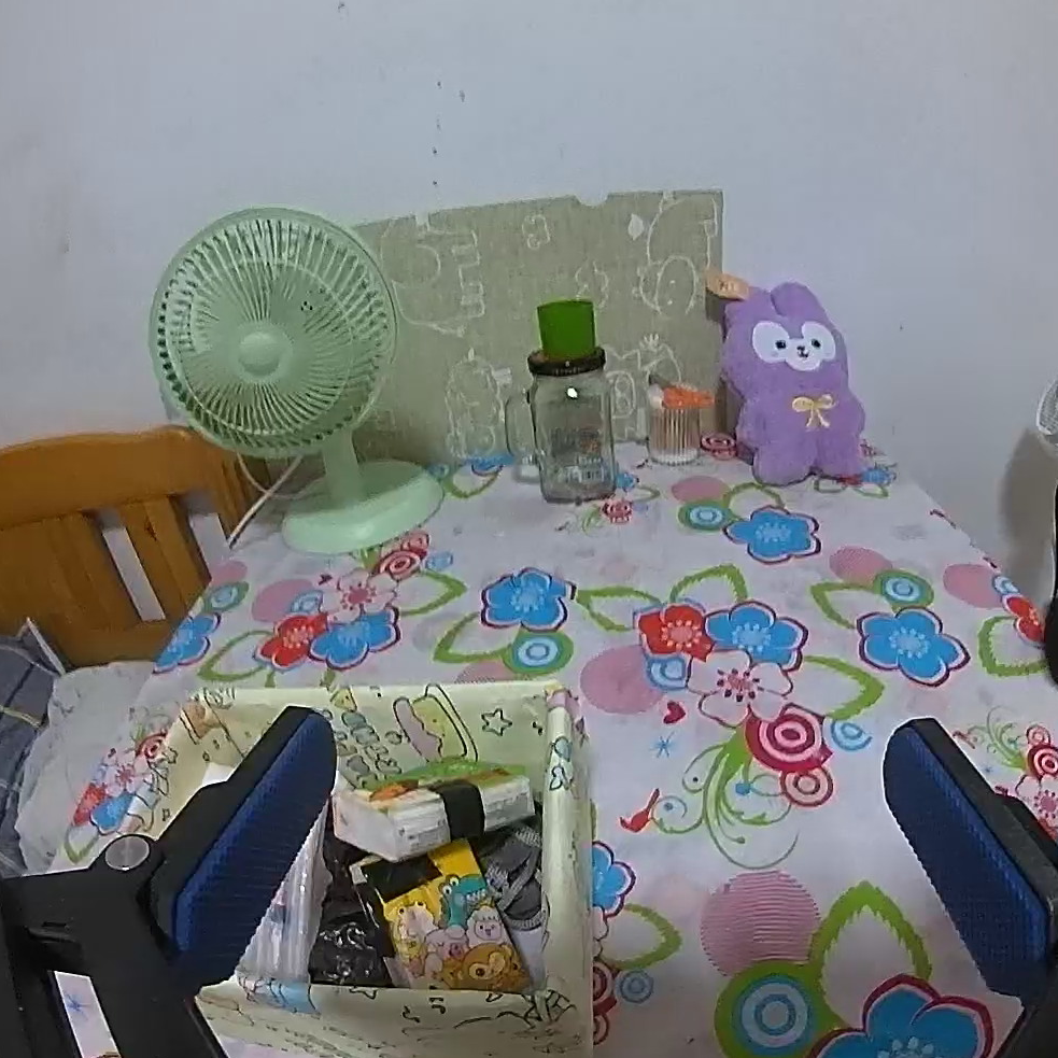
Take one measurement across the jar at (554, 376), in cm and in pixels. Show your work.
True size ≈ 18.9 cm
Endpoints: (548, 304), (567, 502)
Apparent size = sqrt((567 - 548)^2 + (502 - 304)^2) = 199 px
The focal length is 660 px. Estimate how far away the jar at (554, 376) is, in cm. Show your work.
Depth = focal length * true size / apparent size = 660 * 18.9 / 199 = 62.7 cm
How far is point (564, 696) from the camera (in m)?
0.280
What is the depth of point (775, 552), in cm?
53.8
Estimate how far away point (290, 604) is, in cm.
52.5
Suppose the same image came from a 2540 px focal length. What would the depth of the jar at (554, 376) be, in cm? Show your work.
Depth = focal length * true size / apparent size = 2540 * 18.9 / 199 = 241.2 cm
